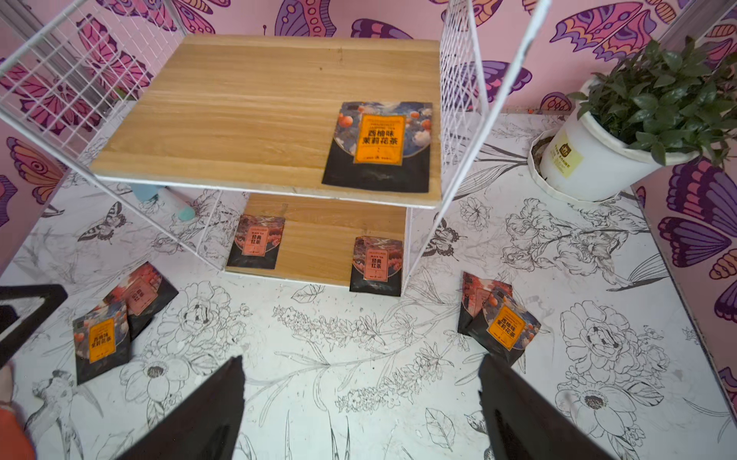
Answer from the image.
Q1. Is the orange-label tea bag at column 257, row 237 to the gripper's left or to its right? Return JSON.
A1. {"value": "left"}

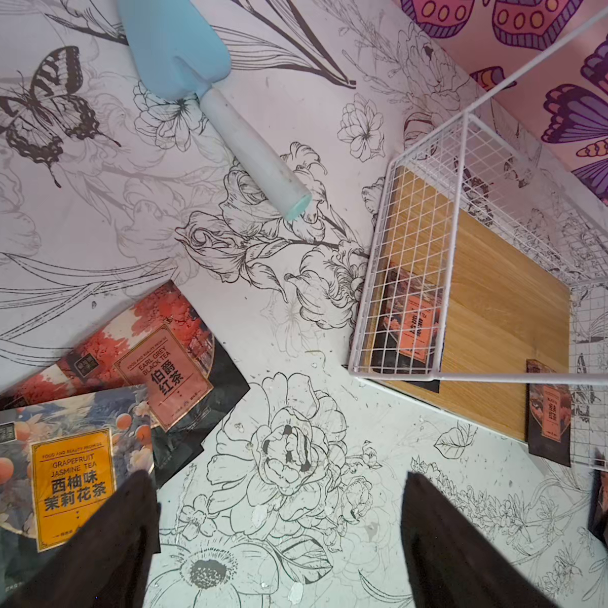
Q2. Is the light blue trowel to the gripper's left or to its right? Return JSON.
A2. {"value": "left"}

